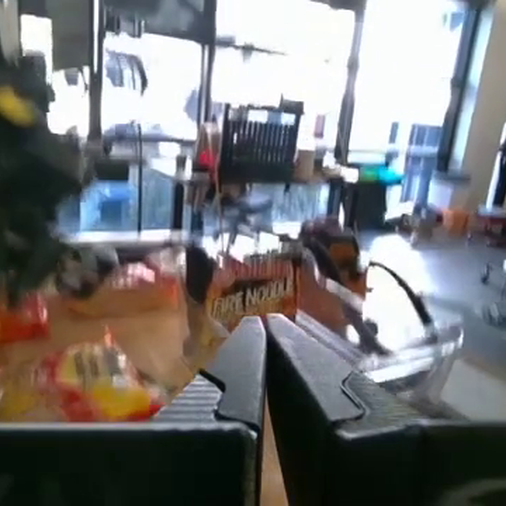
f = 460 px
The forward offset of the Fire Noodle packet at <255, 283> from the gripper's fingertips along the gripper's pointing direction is 359 mm.
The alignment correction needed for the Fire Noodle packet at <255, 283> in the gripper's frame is 20 mm to the right and 149 mm down.
